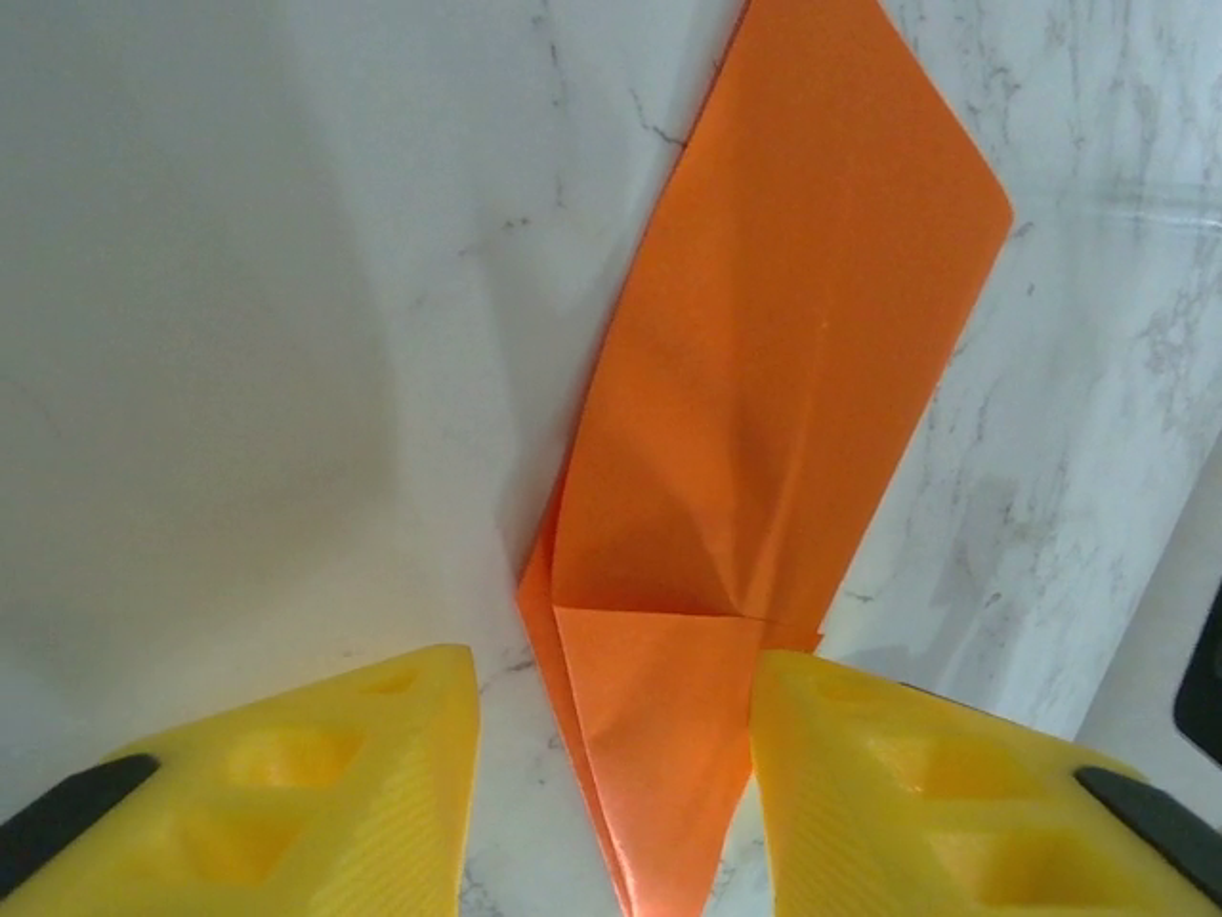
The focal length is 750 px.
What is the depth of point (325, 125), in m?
0.07
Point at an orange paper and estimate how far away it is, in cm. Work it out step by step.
Position in the image: (829, 224)
Opposite edges: (580, 779), (907, 51)
Size in pixels = √((907 − 580)² + (779 − 51)²) = 798 px
Physical size ≈ 13.3 cm
Depth = focal length × physical size ÷ size in pixels = 750 × 13.3 ÷ 798 = 12.5 cm
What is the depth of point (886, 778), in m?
0.06
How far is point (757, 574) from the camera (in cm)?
14.3
